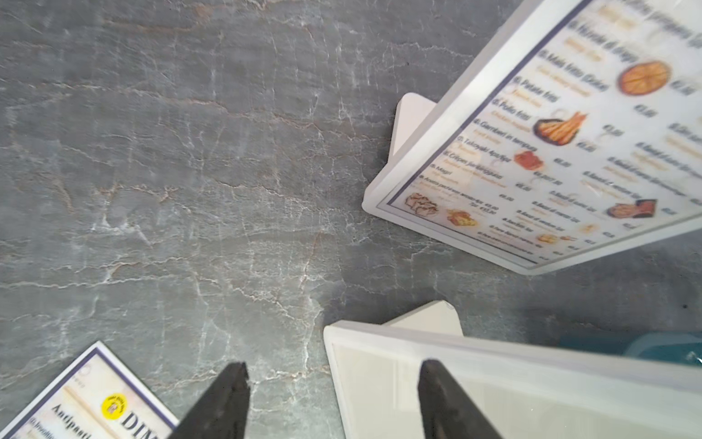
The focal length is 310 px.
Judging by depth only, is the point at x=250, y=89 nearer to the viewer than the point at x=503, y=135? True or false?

false

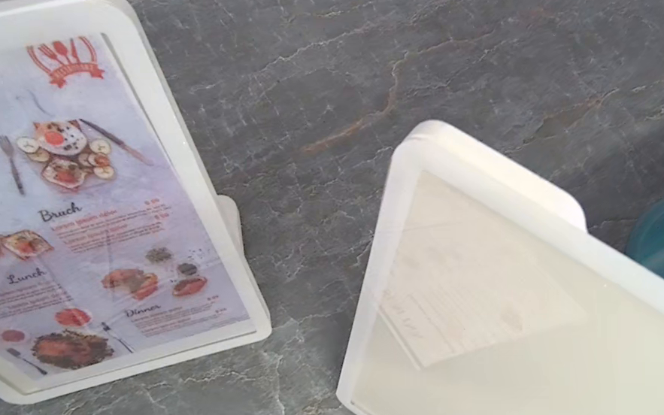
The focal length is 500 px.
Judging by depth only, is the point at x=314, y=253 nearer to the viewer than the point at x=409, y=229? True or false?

false

